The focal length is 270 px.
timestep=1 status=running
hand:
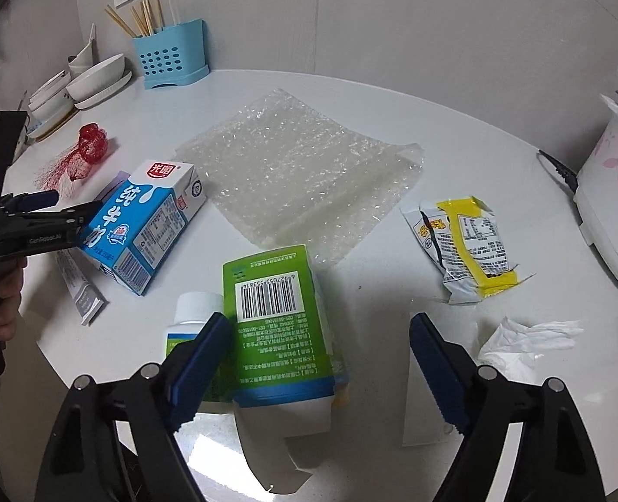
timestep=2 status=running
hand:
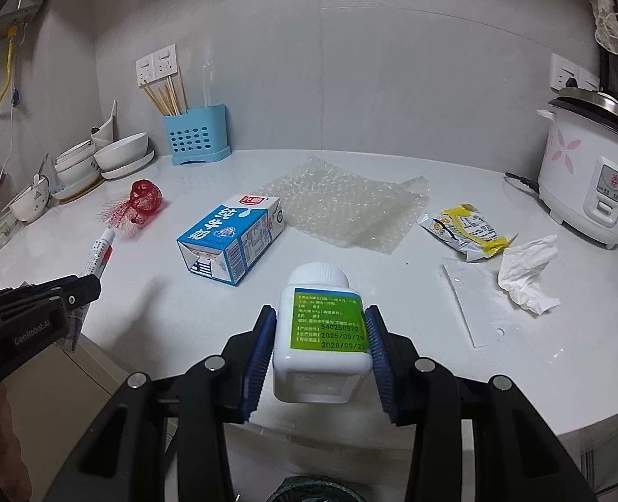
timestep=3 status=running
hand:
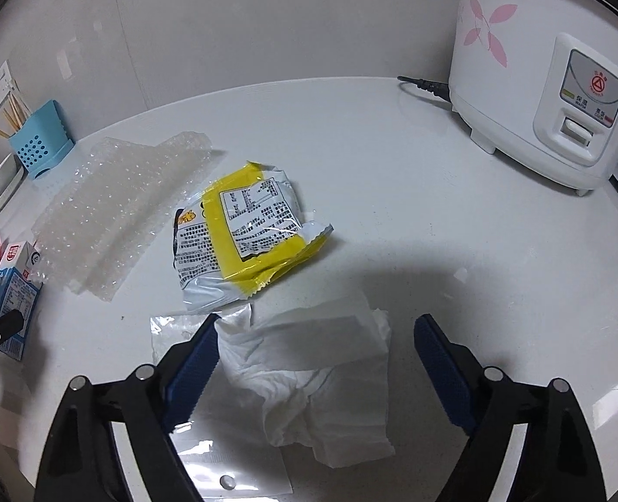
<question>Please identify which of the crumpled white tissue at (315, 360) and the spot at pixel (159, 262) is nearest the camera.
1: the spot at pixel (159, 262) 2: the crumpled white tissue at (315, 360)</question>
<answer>2</answer>
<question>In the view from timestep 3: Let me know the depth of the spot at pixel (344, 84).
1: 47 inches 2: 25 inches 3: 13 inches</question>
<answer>3</answer>
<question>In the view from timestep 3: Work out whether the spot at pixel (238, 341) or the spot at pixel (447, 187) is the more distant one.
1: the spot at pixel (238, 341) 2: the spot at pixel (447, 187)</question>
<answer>2</answer>
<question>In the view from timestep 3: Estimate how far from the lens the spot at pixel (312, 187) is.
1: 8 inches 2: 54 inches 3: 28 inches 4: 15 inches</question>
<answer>1</answer>
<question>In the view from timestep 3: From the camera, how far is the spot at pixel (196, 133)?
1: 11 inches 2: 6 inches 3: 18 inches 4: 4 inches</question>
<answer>1</answer>
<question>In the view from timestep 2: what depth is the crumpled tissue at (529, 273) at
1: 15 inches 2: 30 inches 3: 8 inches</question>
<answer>3</answer>
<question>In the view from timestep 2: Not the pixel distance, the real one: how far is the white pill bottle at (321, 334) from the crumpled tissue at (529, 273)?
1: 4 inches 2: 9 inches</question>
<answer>2</answer>
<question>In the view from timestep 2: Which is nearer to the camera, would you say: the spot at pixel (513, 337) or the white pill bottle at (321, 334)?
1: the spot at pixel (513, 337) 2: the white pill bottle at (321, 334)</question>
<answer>2</answer>
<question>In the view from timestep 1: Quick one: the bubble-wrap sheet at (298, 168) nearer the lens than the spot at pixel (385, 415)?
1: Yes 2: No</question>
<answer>2</answer>
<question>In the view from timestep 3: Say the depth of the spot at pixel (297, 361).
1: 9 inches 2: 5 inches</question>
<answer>2</answer>
